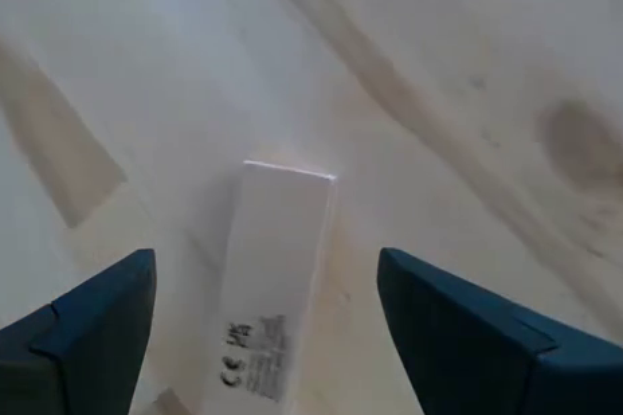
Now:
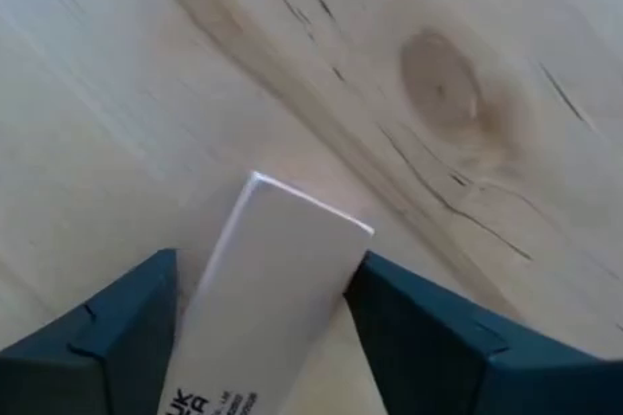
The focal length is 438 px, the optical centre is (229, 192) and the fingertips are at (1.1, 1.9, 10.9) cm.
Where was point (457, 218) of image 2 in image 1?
[590, 256]
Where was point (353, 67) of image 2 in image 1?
[499, 130]
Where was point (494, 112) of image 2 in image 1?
out of view
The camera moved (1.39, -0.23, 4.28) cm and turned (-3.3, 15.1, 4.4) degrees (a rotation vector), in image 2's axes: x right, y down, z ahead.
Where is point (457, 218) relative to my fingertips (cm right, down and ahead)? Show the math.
Match in image 1: (590, 256)
Lens distortion: small, but the shift is too small to rely on once the turn is undone
Estimated depth: about 10.0 cm
Right of the camera = (x - centre x) * depth / focal length = (457 - 229) * 10.0 / 438 = 5.2 cm
Down from the camera = (y - centre y) * depth / focal length = (218 - 192) * 10.0 / 438 = 0.6 cm
Offset = (right, down, depth) - fingertips = (5.2, 0.6, 10.0) - (1.1, 1.9, 10.9) = (4.1, -1.3, -0.9) cm
Would the fingertips close on that exact spot? maybe
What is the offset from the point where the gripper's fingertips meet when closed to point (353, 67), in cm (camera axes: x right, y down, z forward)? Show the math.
Match in image 1: (499, 130)
Lens distortion: small
Corrected for the turn = (499, 130) rotated by (3.3, -15.1, -4.4) degrees = (355, 98)
Disparity in y = 98 - 67 = 31 px
Pixels from centre = 98 - 192 = -94 px
Depth = (focal length * move down - pixels from centre * move ahead) / disparity = (438 * (-0.23) - (-94) * 4.28) / 31 = (-100.74 - (-402.32)) / 31 = 301.58 / 31 = 9.7 cm
Right of the camera = (x - centre x) * depth / focal length = (353 - 229) * 9.7 / 438 = 2.7 cm
Down from the camera = (y - centre y) * depth / focal length = (67 - 192) * 9.7 / 438 = -2.8 cm
Offset = (right, down, depth) - fingertips = (2.7, -2.8, 9.7) - (1.1, 1.9, 10.9) = (1.6, -4.7, -1.2) cm
Would the fingertips close on that exact spot? no
